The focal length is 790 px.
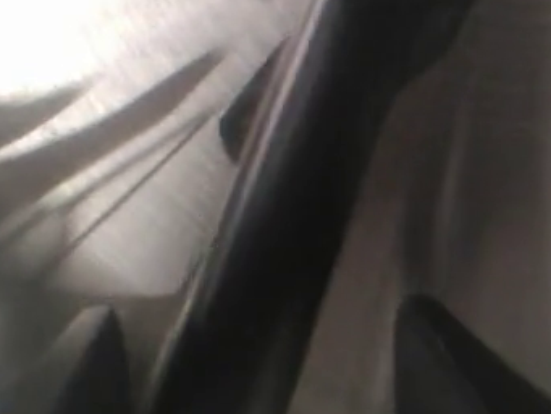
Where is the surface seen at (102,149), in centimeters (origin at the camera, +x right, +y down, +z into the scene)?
(-3.0, -1.0, 13.5)

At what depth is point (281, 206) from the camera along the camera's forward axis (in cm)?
10.3

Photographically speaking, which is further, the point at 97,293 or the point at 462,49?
the point at 97,293

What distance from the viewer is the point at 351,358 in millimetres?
145

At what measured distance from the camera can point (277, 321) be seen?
107mm

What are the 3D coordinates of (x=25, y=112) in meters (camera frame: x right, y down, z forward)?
(-0.043, -0.016, 0.134)

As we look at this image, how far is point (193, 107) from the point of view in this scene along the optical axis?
0.130 m

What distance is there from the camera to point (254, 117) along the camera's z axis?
12.9 centimetres

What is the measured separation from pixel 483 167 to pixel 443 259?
17mm

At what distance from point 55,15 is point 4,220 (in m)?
0.040

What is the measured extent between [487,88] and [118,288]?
0.073m

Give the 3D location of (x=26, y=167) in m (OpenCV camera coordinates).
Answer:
(-0.044, -0.007, 0.138)

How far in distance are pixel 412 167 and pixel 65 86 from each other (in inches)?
2.32

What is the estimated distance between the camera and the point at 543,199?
128mm

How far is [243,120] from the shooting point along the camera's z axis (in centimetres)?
12.9

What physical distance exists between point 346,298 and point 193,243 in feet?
0.093

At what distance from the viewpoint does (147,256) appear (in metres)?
0.142

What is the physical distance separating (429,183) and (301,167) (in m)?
0.035

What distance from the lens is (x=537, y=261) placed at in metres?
0.132
